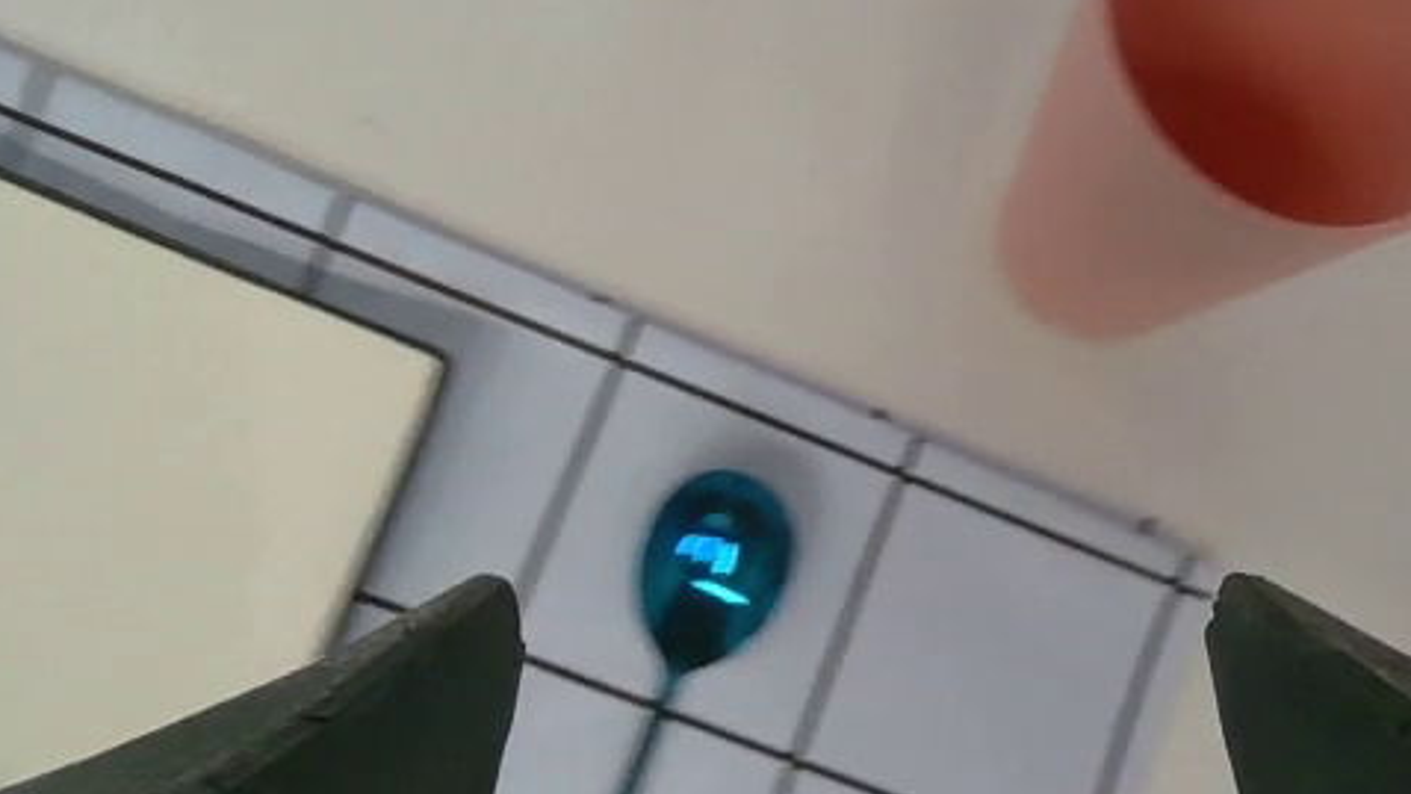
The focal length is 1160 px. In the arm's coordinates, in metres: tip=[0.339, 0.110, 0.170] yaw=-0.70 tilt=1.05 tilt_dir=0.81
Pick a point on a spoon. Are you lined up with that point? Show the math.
Spoon: pixel (721, 541)
Going straight down, the gripper lands at: (798, 618)
Gap right in the picture ≈ -0.020 m
Gap up in the picture ≈ 0.018 m
Picture right, in the arm's axes = (cos(yaw), sin(yaw)) = (cos(-0.70), sin(-0.70)) = (0.765, -0.644)
Picture up, in the arm's axes = (-sin(yaw), cos(yaw)) = (0.644, 0.765)
Move = gap right * picture right + gap up * picture up = -0.020 * (0.765, -0.644) + 0.018 * (0.644, 0.765) = (-0.004, 0.027) m
New position = tip + move = (0.339, 0.110) + (-0.004, 0.027) = (0.335, 0.137) m
Length of the move = sqrt((-0.004)^2 + 0.027^2) = 0.027 m
Lined up (within 0.02 m)? 0.027 >= 0.02, so no
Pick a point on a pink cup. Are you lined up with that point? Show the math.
Pink cup: pixel (1285, 75)
Going straight down, the gripper lands at: (798, 618)
Gap right in the picture ≈ 0.109 m
Gap up in the picture ≈ 0.126 m
Picture right, in the arm's axes = (cos(yaw), sin(yaw)) = (cos(-0.70), sin(-0.70)) = (0.765, -0.644)
Picture up, in the arm's axes = (-sin(yaw), cos(yaw)) = (0.644, 0.765)
Move = gap right * picture right + gap up * picture up = 0.109 * (0.765, -0.644) + 0.126 * (0.644, 0.765) = (0.165, 0.026) m
New position = tip + move = (0.339, 0.110) + (0.165, 0.026) = (0.504, 0.136) m
Length of the move = sqrt(0.165^2 + 0.026^2) = 0.167 m
Lined up (within 0.02 m)? 0.167 >= 0.02, so no
